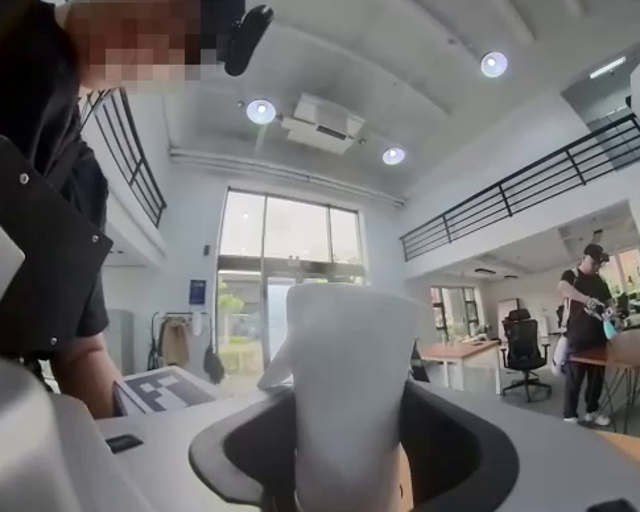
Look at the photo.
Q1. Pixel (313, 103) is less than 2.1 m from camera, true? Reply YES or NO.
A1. NO

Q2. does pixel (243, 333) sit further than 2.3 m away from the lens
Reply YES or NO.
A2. YES

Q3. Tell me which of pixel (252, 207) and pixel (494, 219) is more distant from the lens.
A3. pixel (252, 207)

